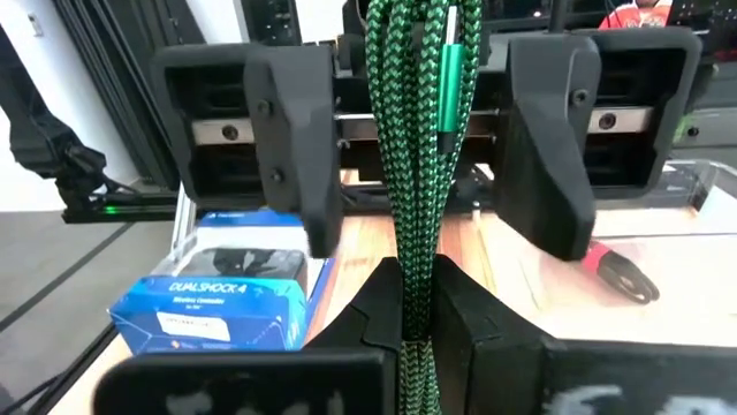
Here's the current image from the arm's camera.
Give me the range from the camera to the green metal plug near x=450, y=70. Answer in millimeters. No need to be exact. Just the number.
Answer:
81
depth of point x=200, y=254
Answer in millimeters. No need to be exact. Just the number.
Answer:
437
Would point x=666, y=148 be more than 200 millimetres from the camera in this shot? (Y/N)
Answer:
N
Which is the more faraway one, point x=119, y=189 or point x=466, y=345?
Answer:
point x=119, y=189
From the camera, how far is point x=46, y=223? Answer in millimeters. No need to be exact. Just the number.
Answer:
2362
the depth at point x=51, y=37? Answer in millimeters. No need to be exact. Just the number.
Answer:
2196
